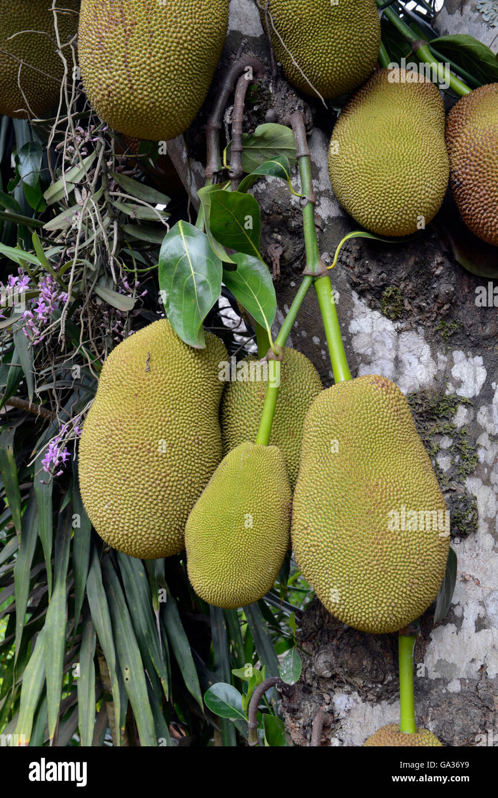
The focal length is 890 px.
longest extent of the jackfruit at (368, 508) - 0.37m
the jackfruit at (368, 508) real width - 0.22m
the jackfruit stem at (406, 683) depth - 1.38m
the brown twig at (255, 705) camera depth - 1.63m
the jackfruit at (368, 508) ↔ the brown twig at (255, 705) distance - 0.54m
